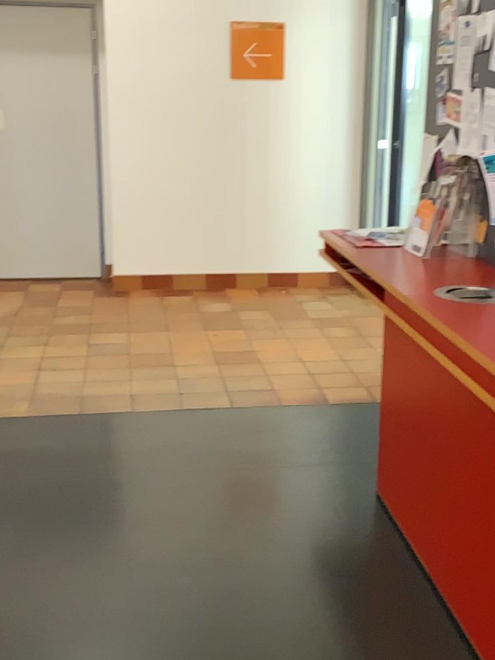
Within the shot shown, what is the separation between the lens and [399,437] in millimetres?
3260

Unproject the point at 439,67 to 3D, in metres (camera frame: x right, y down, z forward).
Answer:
(0.83, -1.14, 4.09)

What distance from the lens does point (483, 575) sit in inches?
100

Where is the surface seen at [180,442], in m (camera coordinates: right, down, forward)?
(-0.30, 0.50, 4.28)

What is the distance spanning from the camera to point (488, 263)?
3.58 metres

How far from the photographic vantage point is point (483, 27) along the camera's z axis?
3662mm

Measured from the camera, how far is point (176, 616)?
2.92 m

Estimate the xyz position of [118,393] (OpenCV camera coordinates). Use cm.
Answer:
(-66, 32, 491)

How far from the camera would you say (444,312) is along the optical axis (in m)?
2.94

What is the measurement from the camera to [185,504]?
12.0 ft

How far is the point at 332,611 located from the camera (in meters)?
2.94

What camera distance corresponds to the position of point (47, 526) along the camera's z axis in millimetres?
3489
